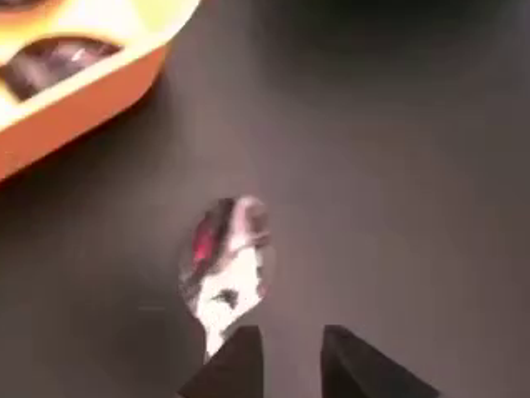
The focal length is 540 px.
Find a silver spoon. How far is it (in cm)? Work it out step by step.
Pixel: (230, 257)
Edge pixels: (180, 272), (263, 280)
Span in the image = √((263 - 180)² + (280 - 272)²) = 83 px
True span ≈ 3.5 cm
Depth = focal length × true span / span in the image = 540 × 3.5 / 83 = 22.8 cm
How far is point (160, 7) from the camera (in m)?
0.204
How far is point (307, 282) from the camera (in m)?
0.240
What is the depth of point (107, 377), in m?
0.224
